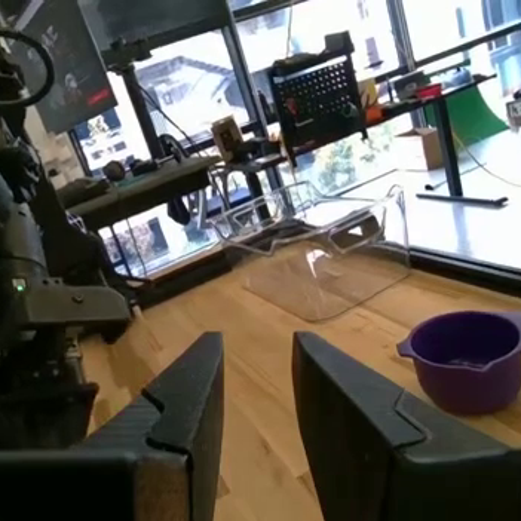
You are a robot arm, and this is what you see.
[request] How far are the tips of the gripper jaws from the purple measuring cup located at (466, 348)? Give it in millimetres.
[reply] 315 millimetres
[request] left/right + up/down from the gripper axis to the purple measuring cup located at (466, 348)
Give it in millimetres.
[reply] 179 millimetres to the right, 130 millimetres down
